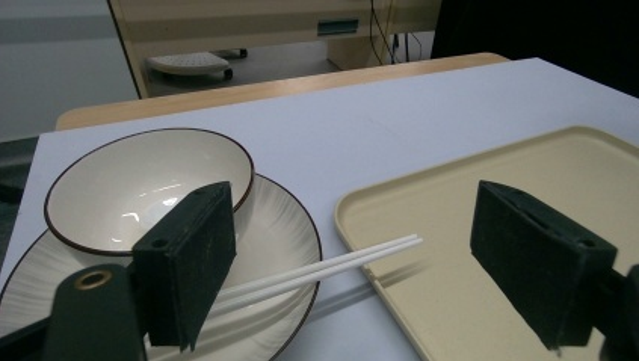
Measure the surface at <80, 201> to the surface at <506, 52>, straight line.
1.267 metres
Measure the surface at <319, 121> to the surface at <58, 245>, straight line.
0.276 metres
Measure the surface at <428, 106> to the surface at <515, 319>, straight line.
0.301 metres
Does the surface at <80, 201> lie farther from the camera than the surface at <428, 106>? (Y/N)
N
